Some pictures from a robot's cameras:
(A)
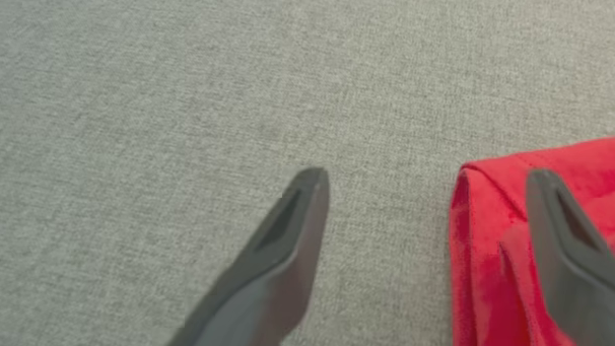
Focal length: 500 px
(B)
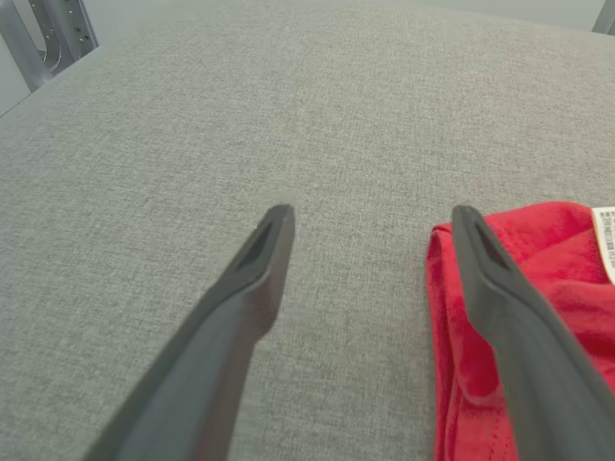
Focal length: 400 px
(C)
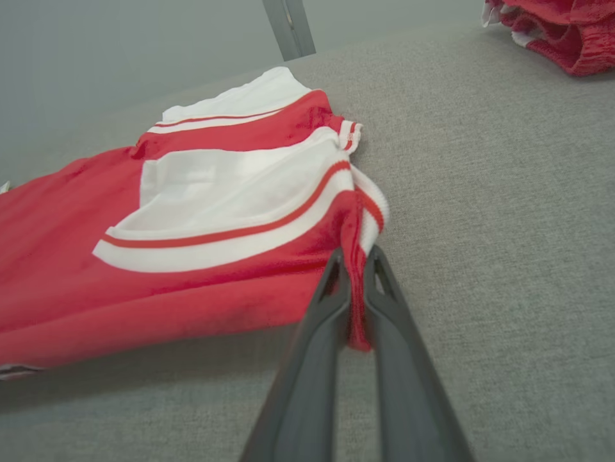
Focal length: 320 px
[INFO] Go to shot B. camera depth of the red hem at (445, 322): 14.9 centimeters
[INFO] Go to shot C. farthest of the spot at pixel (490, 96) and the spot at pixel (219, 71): the spot at pixel (219, 71)
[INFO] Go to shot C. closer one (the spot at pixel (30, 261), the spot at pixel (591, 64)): the spot at pixel (591, 64)
